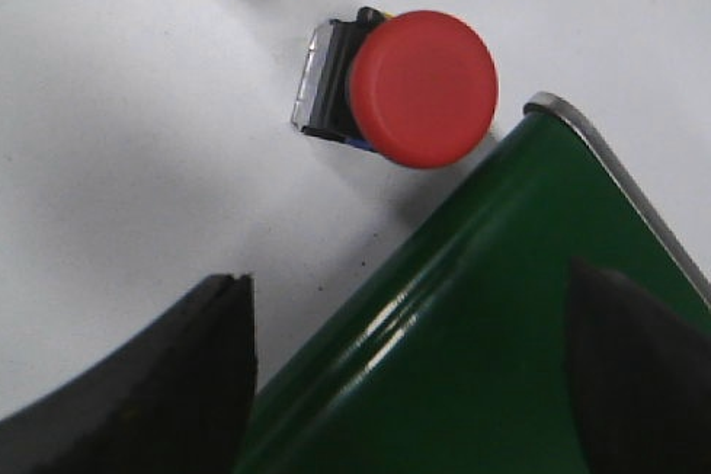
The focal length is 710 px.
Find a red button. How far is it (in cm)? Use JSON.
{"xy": [423, 73], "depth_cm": 17.0}
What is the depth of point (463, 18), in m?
0.254
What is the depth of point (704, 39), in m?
0.292
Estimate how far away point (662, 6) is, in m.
0.283
